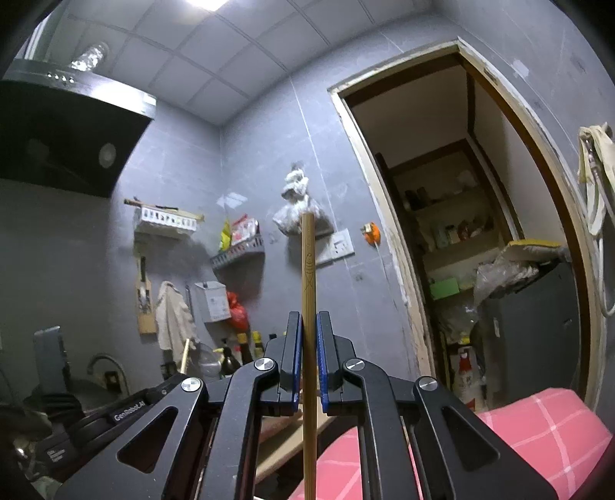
Tell me the distance between the spot at 471,365 and the spot at 272,62. Use centimeters. Leave out the unit.
Answer: 226.9
Tell me the distance between the spot at 501,182 and the spot at 155,430. Use centimeters. Leave out the unit.
Answer: 204.4
Tell me the distance between the spot at 459,197 and the spot at 324,262. Use centimeters. Leave out the unit.
Answer: 157.0
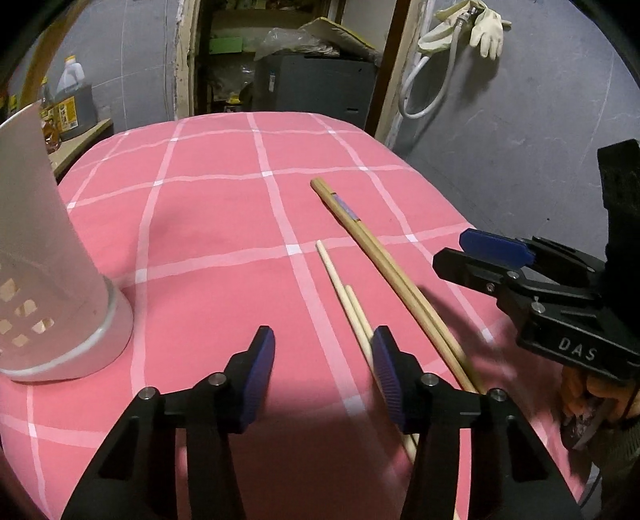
Tell me the distance between the spot at 441,241 and the spot at 387,382. Use centimeters. Leave out the unit.
Answer: 15.9
Tell me the distance between the spot at 360,159 and the spot at 497,205. Use centimeters. Leave out the unit.
Answer: 57.2
Tell me the distance between the spot at 437,84 and the spot at 125,325. Use centimeters. Leave out the unit.
Answer: 98.8
